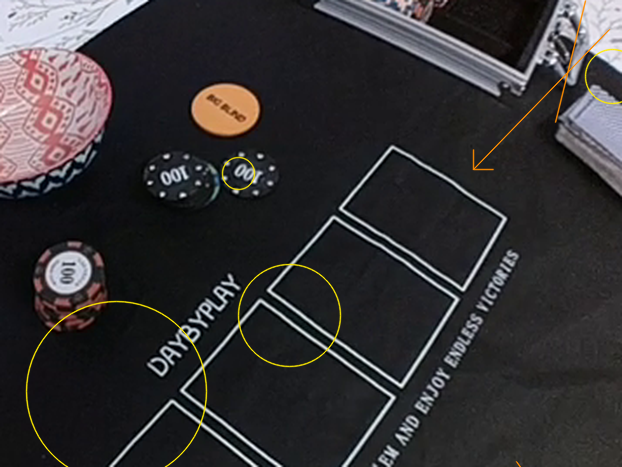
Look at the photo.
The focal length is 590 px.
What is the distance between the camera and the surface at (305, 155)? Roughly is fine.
Approximately 403 mm.
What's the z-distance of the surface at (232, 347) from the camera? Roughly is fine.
Approximately 323 mm.
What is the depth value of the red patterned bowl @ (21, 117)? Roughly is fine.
Approximately 374 mm.
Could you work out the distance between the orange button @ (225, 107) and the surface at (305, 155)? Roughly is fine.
Approximately 69 mm.
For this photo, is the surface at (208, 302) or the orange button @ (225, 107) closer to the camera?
The surface at (208, 302).
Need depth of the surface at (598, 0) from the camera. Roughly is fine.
Approximately 585 mm.
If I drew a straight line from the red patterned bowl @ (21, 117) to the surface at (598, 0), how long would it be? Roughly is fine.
Approximately 595 mm.
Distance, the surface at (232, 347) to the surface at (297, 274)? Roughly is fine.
Approximately 60 mm.
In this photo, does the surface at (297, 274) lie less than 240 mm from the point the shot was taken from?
No.
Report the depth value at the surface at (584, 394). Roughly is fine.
Approximately 335 mm.
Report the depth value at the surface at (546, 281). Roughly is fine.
Approximately 375 mm.
